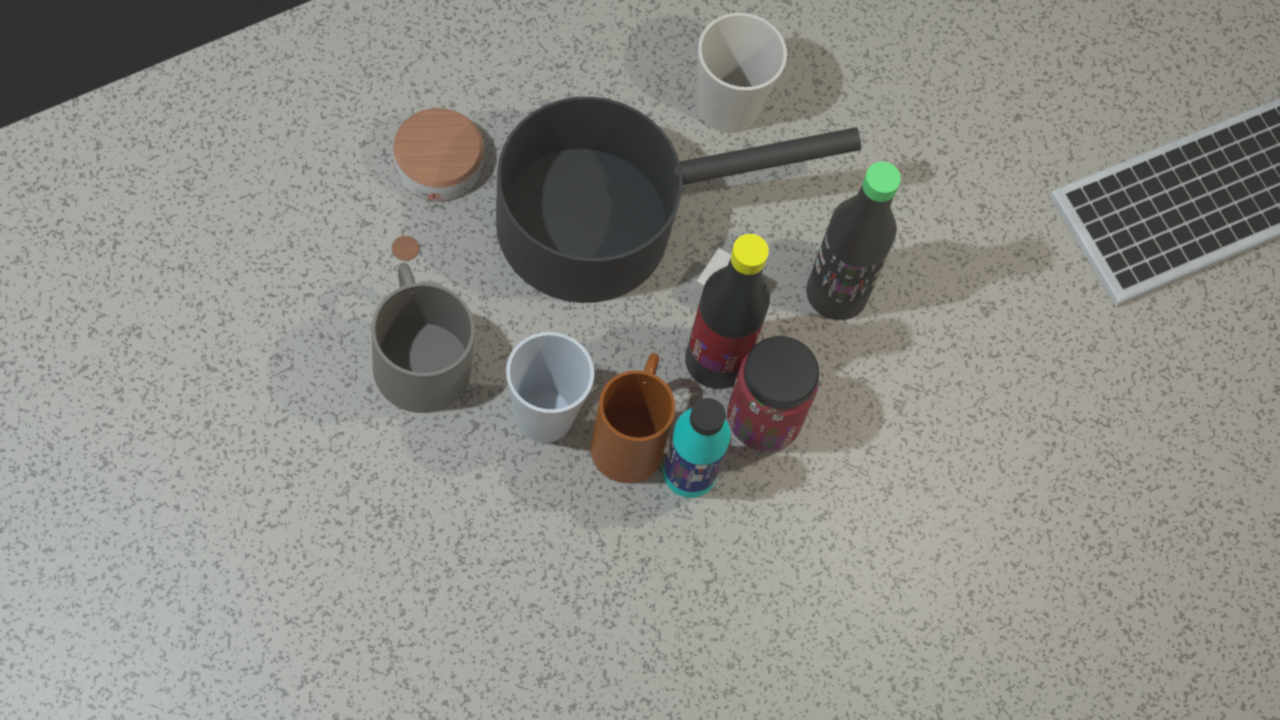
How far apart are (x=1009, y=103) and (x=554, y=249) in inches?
19.11

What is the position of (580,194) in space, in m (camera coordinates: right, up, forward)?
(-0.057, 0.158, 2.233)

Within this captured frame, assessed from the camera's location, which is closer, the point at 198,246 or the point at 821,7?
the point at 198,246

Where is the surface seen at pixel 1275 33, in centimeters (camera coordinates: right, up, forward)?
(64.7, 33.2, 238.7)

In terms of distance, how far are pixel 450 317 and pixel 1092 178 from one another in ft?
2.12

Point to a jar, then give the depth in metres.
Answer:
(773,393), 2.050 metres

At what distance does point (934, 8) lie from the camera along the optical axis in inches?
92.93

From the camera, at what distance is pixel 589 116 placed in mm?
2199

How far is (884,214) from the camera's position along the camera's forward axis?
2.05m

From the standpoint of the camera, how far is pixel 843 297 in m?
2.16

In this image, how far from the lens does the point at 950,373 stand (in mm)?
2199

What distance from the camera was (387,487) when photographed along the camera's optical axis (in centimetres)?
210.1

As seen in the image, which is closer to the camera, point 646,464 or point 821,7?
point 646,464

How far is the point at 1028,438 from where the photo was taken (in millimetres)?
2180

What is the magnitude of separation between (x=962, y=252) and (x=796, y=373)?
0.926 feet

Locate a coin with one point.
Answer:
[405, 248]

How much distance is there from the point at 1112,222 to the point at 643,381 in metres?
0.52

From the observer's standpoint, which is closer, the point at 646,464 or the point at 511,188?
the point at 646,464

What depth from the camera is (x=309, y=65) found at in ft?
7.43
